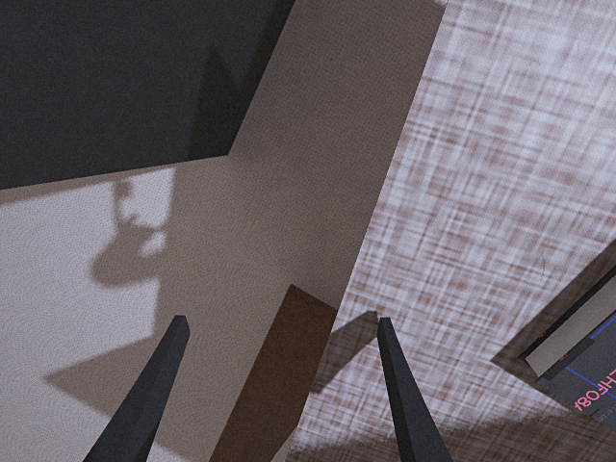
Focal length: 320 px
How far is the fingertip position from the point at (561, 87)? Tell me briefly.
Looks like 13.3 cm.

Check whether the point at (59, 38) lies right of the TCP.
no

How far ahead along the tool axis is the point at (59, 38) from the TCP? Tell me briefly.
Roughly 27.2 cm ahead of the tips.

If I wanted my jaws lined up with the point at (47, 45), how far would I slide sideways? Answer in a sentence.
It's 23.9 cm to the left.

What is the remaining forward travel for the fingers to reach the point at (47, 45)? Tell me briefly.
Approximately 26.1 cm.

